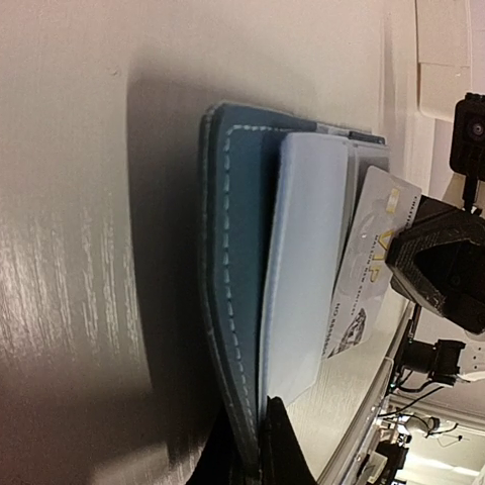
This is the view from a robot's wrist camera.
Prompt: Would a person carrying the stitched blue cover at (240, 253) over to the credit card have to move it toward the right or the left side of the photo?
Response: right

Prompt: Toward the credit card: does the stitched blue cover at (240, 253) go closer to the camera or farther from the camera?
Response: farther

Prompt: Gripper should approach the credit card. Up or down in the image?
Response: up

